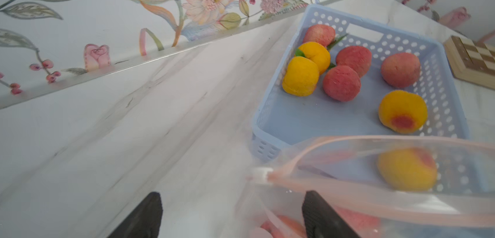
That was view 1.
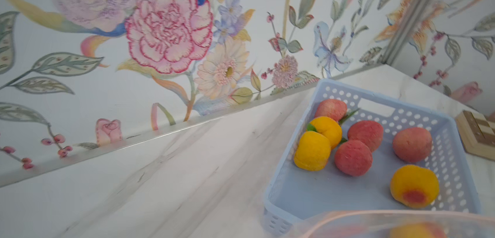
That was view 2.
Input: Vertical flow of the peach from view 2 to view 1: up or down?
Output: Up.
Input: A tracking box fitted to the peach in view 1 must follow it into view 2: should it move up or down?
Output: Down.
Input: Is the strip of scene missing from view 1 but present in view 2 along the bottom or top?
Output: Top.
